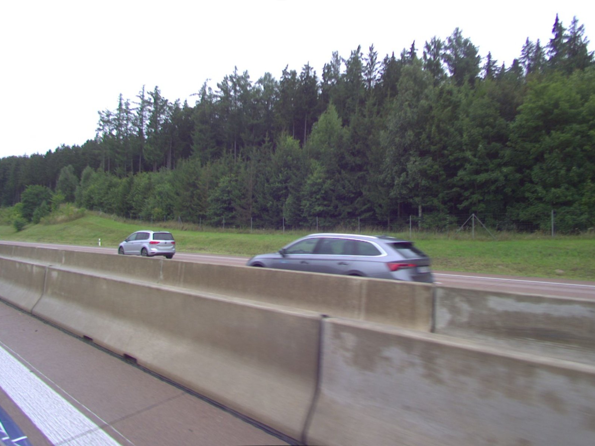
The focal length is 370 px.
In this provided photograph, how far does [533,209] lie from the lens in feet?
94.3

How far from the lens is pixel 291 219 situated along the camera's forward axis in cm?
4297

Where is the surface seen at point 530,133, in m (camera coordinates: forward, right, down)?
(29.01, 17.77, -6.62)

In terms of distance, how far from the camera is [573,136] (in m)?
26.3

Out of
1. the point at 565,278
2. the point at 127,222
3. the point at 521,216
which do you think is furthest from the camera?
the point at 127,222

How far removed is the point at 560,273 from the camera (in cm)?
528

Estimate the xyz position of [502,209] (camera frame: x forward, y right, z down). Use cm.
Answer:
(3240, 1749, -111)

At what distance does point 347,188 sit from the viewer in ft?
130

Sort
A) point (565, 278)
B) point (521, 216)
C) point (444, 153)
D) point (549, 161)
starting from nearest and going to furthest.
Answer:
1. point (565, 278)
2. point (549, 161)
3. point (521, 216)
4. point (444, 153)

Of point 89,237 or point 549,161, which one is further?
point 89,237

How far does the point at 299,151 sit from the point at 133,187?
46.2m

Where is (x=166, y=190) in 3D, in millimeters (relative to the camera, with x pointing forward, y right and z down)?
(67359, -24239, -5754)

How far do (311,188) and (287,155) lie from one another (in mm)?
9840

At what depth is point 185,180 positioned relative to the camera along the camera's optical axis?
60.1 m

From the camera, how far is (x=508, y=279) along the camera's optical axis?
560cm

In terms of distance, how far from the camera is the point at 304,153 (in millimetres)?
46939

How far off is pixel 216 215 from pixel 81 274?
42.4 metres

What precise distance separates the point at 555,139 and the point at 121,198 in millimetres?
74268

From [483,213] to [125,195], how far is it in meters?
68.5

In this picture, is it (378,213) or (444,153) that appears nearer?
(444,153)

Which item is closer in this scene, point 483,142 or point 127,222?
point 483,142

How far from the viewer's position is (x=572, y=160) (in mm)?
27163

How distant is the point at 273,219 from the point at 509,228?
25445mm
